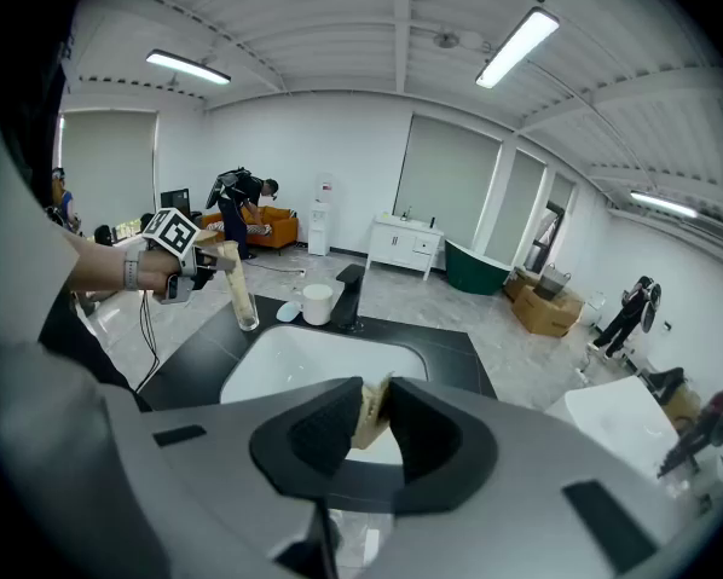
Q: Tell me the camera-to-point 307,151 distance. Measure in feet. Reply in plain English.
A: Looks like 8.3 feet.
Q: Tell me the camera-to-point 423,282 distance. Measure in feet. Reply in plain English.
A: Looks like 8.8 feet.
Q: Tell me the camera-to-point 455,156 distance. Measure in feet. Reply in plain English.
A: Looks like 7.4 feet.
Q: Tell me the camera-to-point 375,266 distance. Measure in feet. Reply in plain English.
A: Looks like 9.5 feet.
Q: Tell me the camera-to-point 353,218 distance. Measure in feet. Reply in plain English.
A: Looks like 9.7 feet.
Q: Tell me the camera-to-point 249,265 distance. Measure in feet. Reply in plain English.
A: Looks like 7.9 feet.
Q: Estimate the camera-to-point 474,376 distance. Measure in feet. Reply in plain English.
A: Depth: 1.3 feet.
